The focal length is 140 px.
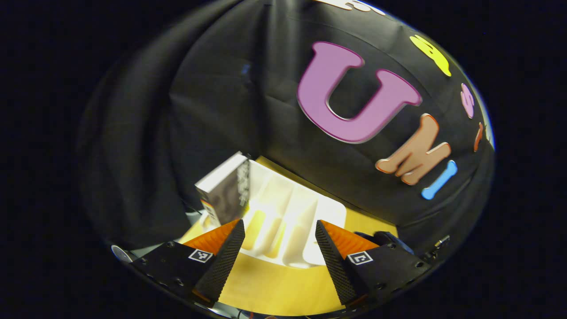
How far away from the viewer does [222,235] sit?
3.91 inches

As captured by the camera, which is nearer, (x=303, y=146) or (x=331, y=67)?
(x=331, y=67)

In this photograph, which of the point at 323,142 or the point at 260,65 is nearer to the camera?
the point at 260,65

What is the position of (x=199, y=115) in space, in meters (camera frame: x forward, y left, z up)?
(0.376, 0.276, 0.170)

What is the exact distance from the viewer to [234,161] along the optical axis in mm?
283

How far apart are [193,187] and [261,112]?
0.507 metres

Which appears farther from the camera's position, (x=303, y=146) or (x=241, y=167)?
(x=303, y=146)

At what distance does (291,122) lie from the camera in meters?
0.455

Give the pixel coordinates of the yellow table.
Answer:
[274,288]

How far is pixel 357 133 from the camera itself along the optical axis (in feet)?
1.241

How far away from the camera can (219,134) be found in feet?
1.523

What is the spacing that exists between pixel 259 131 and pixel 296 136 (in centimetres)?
14.6

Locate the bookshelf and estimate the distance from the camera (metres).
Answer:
[287,221], 0.451 metres

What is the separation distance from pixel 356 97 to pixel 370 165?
0.260 meters

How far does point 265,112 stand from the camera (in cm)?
45.2

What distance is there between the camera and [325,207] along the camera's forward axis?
365 millimetres

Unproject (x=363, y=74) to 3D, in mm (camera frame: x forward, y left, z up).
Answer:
(266, -210, 267)

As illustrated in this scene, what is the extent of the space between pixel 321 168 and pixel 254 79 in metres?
0.436

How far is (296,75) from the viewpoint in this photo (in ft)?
1.114
